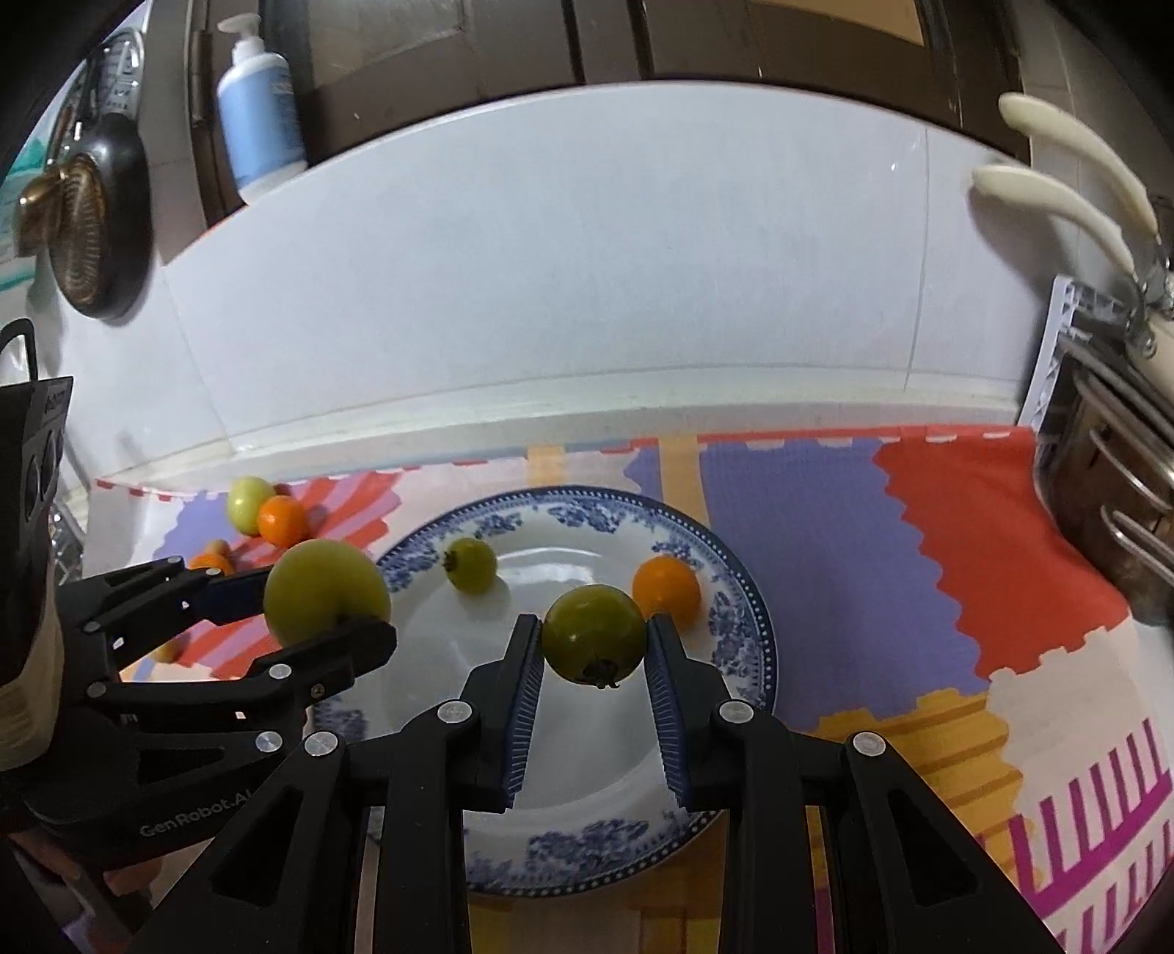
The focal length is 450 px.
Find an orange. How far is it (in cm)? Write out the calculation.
Position in the image: (666, 584)
Edge pixels: (634, 577), (701, 604)
Size in pixels = sqrt((701 - 634)^2 + (604 - 577)^2) = 72 px
Actual size ≈ 3.2 cm
Distance from the camera = focal length * actual size / size in pixels = 450 * 3.2 / 72 = 20.0 cm
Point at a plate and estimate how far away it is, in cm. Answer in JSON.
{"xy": [596, 813], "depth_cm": 13.5}
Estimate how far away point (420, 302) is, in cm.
25.4
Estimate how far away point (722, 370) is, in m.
0.275
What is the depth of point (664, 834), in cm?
12.3
